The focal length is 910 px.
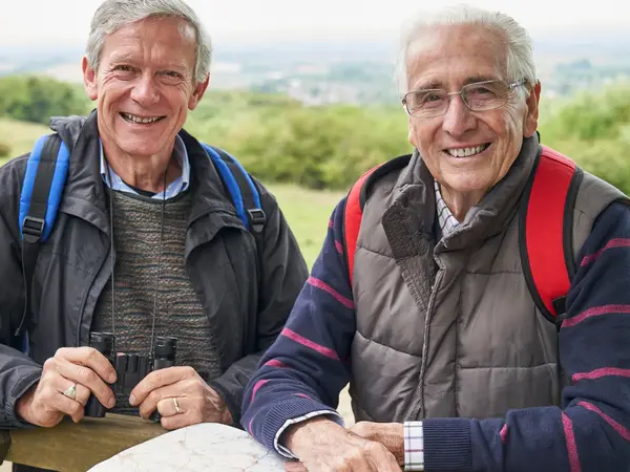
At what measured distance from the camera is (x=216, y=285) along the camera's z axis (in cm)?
230

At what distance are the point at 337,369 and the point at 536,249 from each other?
1.68ft

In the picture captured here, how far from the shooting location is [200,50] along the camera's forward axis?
7.64 ft

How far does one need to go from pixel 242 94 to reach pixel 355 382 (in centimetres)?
585

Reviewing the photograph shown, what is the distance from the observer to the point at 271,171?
265 inches

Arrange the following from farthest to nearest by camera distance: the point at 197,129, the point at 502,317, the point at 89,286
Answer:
the point at 197,129 > the point at 89,286 > the point at 502,317

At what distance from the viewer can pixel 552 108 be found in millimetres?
7478

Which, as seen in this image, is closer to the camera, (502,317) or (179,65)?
(502,317)

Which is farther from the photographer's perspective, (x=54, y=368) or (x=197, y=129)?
(x=197, y=129)

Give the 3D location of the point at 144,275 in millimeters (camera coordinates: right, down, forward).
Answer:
(-427, 99, 2278)

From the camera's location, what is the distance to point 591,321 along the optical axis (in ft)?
5.31

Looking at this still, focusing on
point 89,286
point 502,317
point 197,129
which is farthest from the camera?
point 197,129

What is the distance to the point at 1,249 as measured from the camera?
7.09ft

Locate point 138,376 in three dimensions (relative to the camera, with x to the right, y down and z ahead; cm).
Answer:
(-40, 32, 205)

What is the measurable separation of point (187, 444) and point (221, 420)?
0.25 meters

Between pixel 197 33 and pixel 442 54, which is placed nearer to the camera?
pixel 442 54

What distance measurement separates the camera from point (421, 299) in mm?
1810

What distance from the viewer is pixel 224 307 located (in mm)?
2298

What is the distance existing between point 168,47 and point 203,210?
41cm

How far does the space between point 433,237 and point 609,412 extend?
488mm

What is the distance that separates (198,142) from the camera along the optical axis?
2.46 metres

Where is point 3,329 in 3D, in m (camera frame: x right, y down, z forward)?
(-0.76, 0.23, 2.22)

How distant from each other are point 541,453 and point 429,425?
0.65ft
